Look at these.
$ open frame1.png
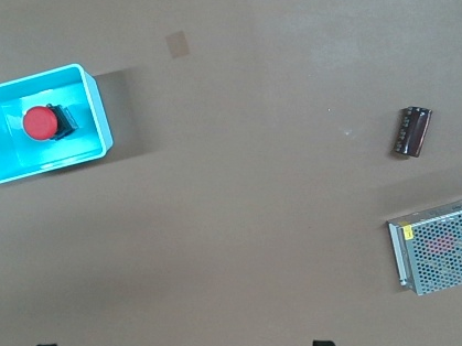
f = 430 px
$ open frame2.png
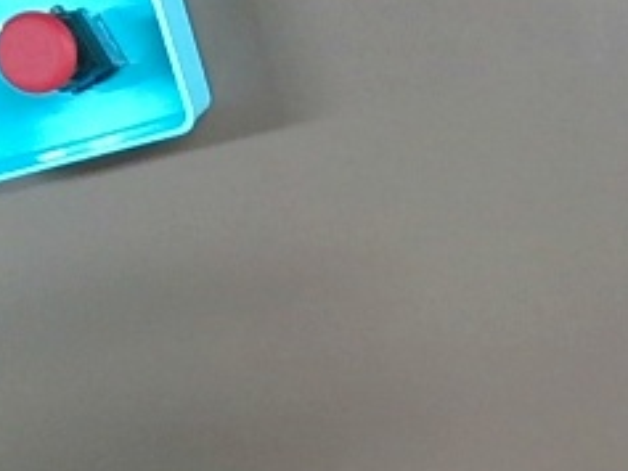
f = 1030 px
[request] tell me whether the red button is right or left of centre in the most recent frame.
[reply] left
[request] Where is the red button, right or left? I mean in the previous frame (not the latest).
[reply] left
